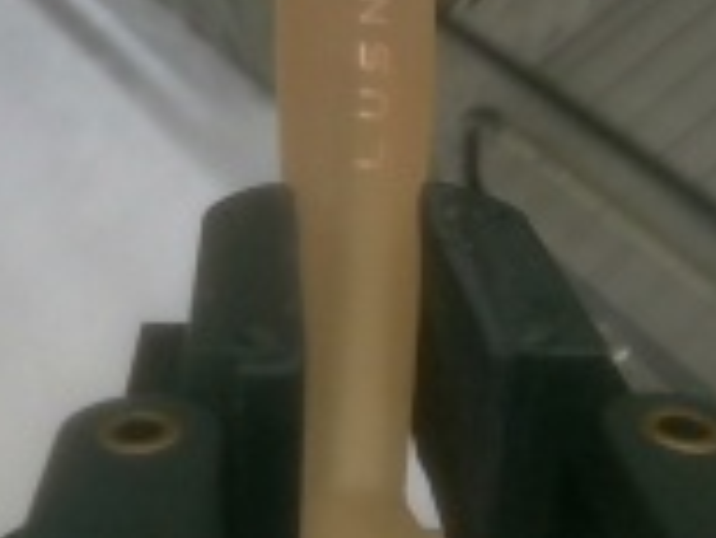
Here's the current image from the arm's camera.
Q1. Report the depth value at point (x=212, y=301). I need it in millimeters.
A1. 77 mm.

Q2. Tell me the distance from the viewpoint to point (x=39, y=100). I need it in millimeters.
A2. 258 mm.

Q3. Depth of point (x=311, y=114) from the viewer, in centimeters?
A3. 9.2 cm.

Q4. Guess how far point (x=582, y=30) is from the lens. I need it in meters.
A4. 0.246 m.

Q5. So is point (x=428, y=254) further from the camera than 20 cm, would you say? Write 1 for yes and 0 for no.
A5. 0

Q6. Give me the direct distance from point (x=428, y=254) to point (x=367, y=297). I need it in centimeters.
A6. 0.6 cm.

